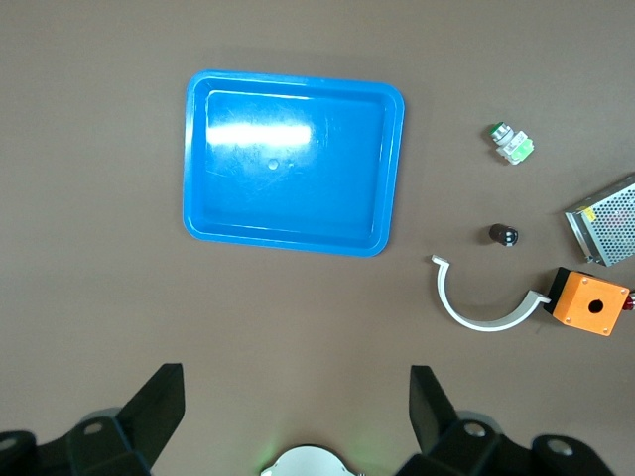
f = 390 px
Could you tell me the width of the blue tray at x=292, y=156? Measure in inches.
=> Approximately 13.0 in
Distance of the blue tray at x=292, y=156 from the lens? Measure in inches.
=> Approximately 24.4 in
